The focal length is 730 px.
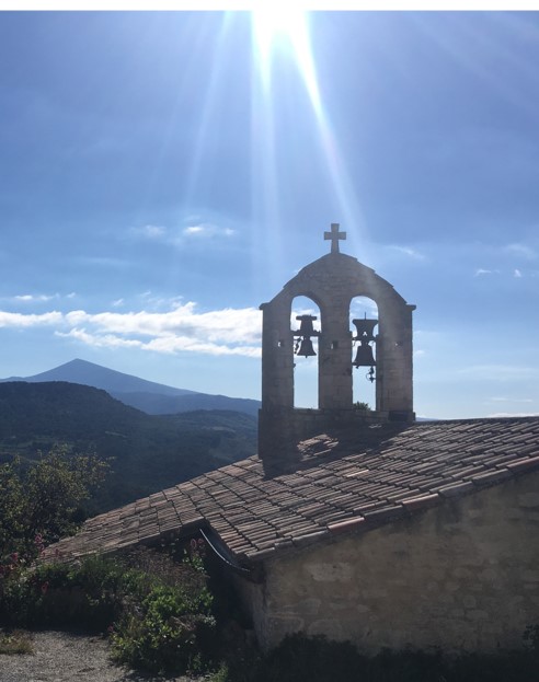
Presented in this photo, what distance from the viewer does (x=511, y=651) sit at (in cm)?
671

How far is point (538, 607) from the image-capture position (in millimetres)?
6762

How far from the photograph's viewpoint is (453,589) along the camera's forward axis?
6746 millimetres

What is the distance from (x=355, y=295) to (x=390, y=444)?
3.25 meters

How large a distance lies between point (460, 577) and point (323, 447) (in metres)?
4.53

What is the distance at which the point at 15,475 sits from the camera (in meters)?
13.9

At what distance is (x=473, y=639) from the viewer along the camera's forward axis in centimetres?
673

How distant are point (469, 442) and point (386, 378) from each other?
11.4 feet

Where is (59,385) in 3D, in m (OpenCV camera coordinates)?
(-13.80, 2.95, 47.94)

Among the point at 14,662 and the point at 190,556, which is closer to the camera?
the point at 14,662

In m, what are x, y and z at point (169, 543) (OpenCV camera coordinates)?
(-1.36, 2.76, 9.92)

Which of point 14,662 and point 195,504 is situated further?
point 195,504

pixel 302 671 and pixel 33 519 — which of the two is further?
pixel 33 519

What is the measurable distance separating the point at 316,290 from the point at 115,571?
558 cm

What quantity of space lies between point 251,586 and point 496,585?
2.55 metres

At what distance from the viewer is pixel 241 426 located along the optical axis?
59125 millimetres

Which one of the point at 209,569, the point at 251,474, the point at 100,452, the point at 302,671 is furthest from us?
the point at 100,452

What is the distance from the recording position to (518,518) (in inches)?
267

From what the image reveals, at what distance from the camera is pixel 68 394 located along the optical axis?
46.5 meters

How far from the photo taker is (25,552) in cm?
1073

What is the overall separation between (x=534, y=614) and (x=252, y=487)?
4.45 metres

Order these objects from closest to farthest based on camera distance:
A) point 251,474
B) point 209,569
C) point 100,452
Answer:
point 209,569
point 251,474
point 100,452

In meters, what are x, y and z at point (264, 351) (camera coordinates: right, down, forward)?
(-0.08, 0.19, 12.52)
